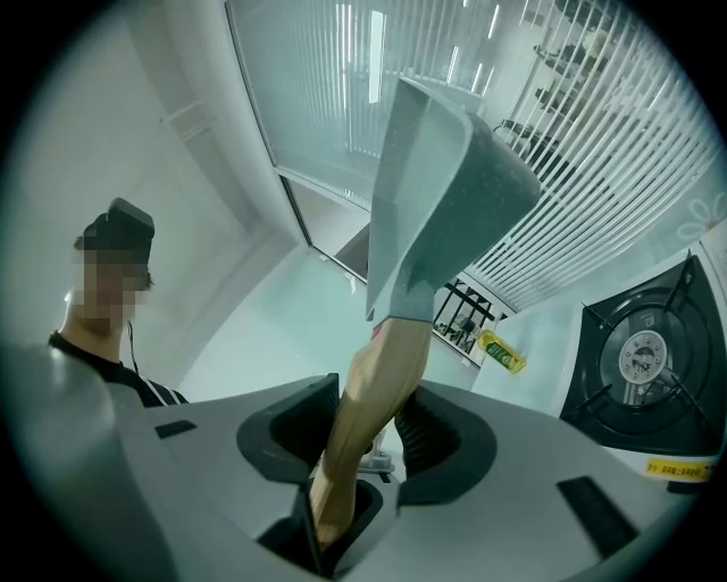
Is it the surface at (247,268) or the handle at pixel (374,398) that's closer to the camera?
the handle at pixel (374,398)

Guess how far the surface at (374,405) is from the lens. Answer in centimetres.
around 7.7 centimetres

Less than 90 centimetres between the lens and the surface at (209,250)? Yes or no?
no

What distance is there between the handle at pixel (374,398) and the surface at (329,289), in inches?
around 64.1 inches

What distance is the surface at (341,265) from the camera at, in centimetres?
around 174.1 centimetres

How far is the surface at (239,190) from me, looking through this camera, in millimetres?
around 1586 millimetres

